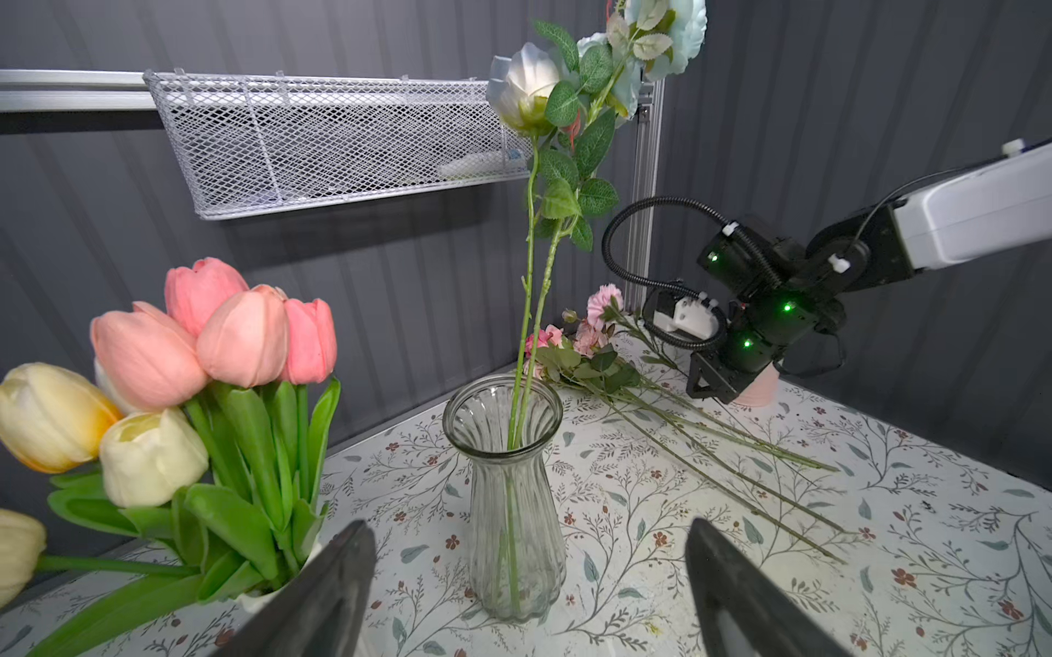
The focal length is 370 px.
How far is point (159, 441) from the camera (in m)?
0.160
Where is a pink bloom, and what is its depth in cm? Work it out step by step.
Position in the image: (600, 299)
Edge pixels: (586, 322), (619, 289)
Apparent size = sqrt((619 - 586)**2 + (322 - 289)**2) = 47 px
True size ~ 8.5 cm
Distance from the camera = focal length * true size / apparent size = 370 * 8.5 / 47 = 66.9 cm
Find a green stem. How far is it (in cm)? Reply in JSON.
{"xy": [144, 569], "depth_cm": 17.2}
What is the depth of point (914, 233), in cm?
27.0
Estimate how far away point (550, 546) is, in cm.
34.0
